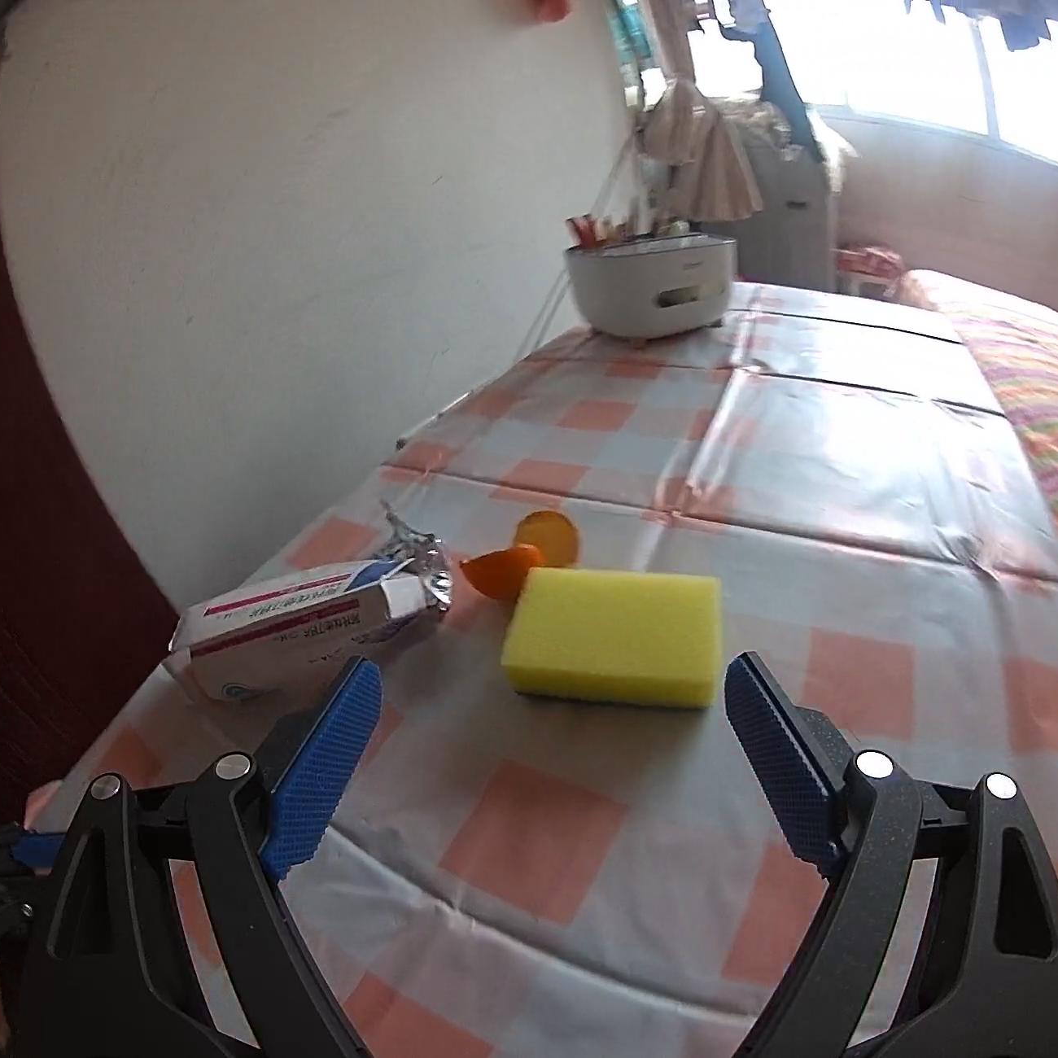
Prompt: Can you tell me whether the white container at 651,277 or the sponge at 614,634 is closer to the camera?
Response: sponge

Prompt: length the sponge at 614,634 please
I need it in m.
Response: 0.089

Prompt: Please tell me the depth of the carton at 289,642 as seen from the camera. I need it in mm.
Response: 193

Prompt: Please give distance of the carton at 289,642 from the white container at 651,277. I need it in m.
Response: 0.495

